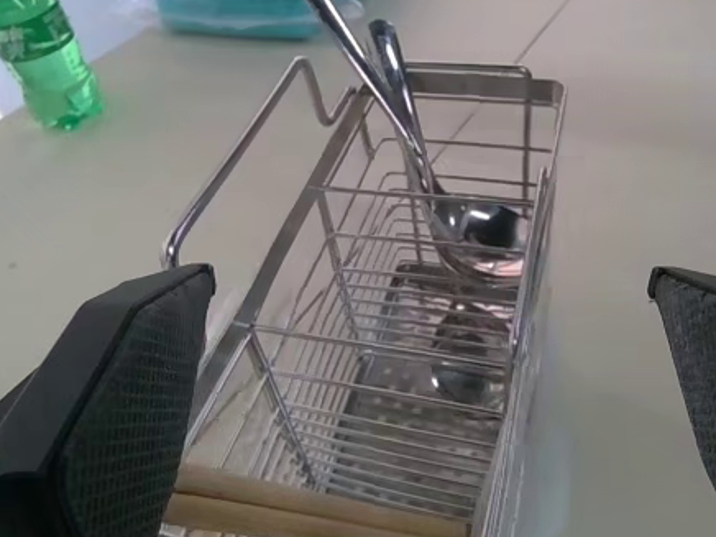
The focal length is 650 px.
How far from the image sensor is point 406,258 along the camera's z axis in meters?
0.355

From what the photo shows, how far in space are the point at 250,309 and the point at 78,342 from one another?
0.120 meters

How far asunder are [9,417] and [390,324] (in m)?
0.270

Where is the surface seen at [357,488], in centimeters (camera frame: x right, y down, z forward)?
(0.0, 9.3, 27.8)

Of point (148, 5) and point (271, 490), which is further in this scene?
point (148, 5)

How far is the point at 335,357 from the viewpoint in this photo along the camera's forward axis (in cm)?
30.9

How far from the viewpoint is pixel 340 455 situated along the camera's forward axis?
0.931 feet

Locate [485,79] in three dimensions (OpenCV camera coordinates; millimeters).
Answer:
(49, -73, 247)

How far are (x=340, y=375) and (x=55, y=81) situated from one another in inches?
14.73

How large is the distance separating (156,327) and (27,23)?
504mm

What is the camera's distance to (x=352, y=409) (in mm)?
302

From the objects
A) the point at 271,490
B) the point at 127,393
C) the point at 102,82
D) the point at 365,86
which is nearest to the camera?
the point at 127,393

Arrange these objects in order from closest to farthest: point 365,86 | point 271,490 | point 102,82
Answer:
point 271,490, point 365,86, point 102,82

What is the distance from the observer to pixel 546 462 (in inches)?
11.14

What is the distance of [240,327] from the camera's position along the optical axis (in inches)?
7.36

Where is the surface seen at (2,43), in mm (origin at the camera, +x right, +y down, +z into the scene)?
(-272, -172, 491)

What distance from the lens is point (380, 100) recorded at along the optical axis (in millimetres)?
253

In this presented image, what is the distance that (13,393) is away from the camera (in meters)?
0.067

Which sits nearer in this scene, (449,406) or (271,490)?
(271,490)

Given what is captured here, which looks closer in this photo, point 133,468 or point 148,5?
point 133,468

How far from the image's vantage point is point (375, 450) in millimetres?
285

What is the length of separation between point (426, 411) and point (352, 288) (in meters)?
0.076
